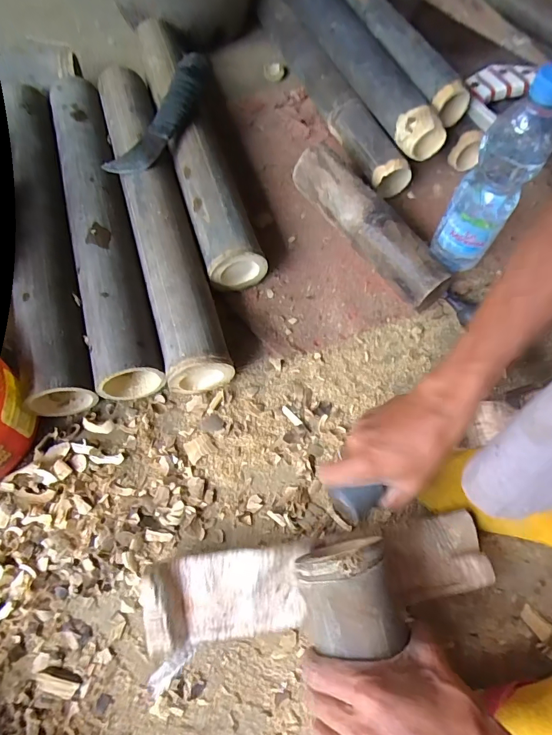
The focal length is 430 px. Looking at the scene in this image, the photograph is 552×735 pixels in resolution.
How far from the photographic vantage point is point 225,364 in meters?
0.446

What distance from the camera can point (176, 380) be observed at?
444 mm

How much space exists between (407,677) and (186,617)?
0.614 ft

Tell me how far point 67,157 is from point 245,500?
19.22 inches

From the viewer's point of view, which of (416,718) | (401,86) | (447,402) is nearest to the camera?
(416,718)

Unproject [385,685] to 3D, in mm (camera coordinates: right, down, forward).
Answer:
(71, 205, 276)

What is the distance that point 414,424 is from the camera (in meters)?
0.348

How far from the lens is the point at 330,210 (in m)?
0.556

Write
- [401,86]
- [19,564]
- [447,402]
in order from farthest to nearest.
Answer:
[401,86], [19,564], [447,402]

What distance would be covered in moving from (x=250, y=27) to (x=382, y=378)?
2.408 feet

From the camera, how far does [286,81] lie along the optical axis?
2.453 feet

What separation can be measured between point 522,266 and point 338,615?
29.2 centimetres

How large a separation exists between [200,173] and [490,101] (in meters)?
0.417

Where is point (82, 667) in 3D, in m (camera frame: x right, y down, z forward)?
(-0.170, 0.264, 0.377)

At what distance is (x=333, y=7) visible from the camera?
2.223ft

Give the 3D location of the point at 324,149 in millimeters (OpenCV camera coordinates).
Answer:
(63, -286, 560)

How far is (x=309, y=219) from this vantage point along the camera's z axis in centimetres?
59.3

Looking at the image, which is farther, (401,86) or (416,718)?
(401,86)

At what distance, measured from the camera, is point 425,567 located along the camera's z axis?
1.286ft

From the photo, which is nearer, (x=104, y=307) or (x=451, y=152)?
(x=104, y=307)

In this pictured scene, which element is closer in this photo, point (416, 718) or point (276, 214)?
point (416, 718)

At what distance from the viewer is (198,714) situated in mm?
369

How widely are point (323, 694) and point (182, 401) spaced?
303mm
